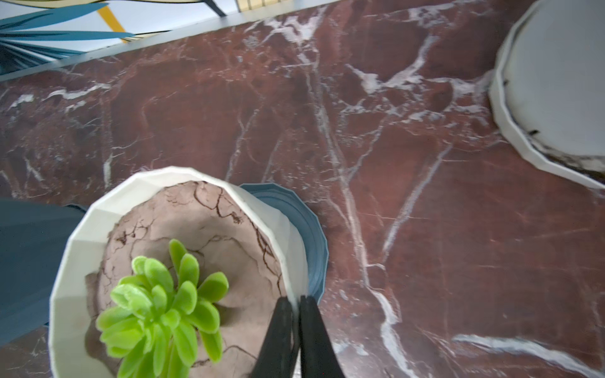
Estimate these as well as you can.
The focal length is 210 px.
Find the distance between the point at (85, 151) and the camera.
29.5cm from the camera.
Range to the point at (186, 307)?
Approximately 9.4cm.
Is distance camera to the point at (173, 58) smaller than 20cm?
no
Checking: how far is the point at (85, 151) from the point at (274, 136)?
Around 27.5cm.
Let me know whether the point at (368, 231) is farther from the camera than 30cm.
no
